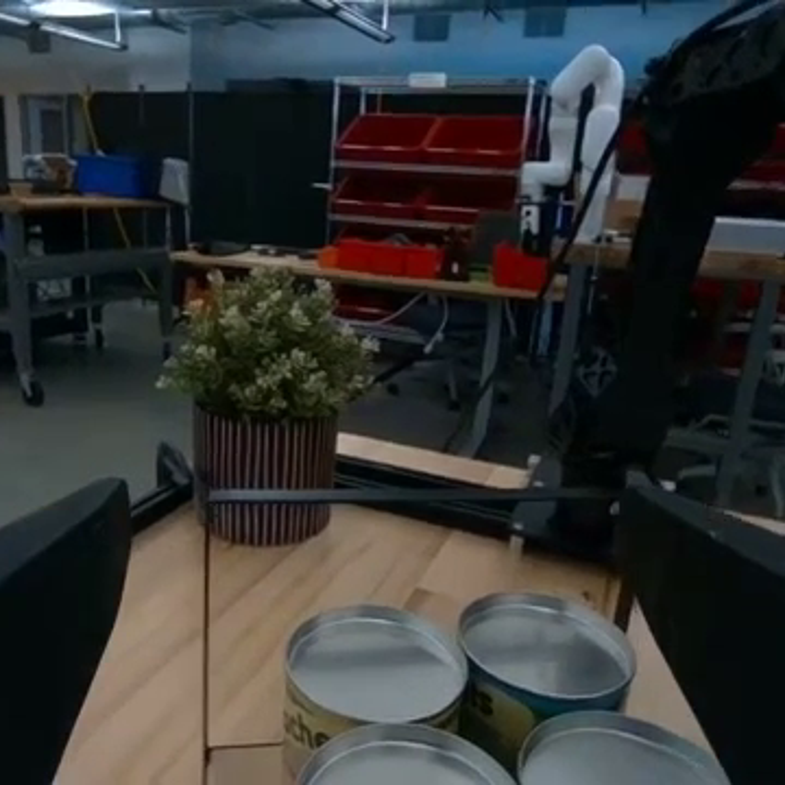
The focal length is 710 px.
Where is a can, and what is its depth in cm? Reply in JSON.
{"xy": [373, 663], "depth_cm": 26.4}
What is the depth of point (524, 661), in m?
0.270
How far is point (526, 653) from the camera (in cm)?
27.5
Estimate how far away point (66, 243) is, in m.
4.011
